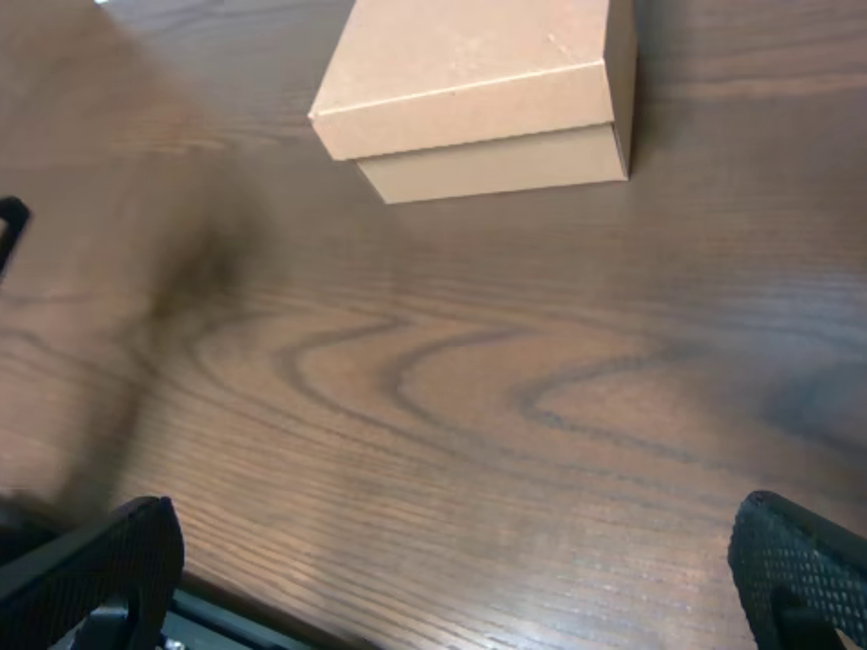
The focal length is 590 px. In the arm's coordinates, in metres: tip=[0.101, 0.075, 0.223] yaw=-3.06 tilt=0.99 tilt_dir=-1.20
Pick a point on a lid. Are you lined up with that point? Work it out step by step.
Lid: at (468, 71)
Going straight down, the gripper lands at: (644, 608)
Offset right in the image ≈ -0.046 m
Offset up in the image ≈ 0.283 m
Image right, in the arm's axes = (cos(yaw), sin(yaw)) = (cos(-3.06), sin(-3.06)) = (-0.997, -0.082)
Image up, in the arm's axes = (-sin(yaw), cos(yaw)) = (0.082, -0.997)
Move = offset right * image right + offset up * image up = -0.046 * (-0.997, -0.082) + 0.283 * (0.082, -0.997) = (0.069, -0.278) m
Goal = tip + move = (0.101, 0.075) + (0.069, -0.278) = (0.170, -0.203) m
Length of the move = sqrt(0.069^2 + (-0.278)^2) = 0.286 m
Lined up (within 0.02 m)? 0.286 >= 0.02, so no
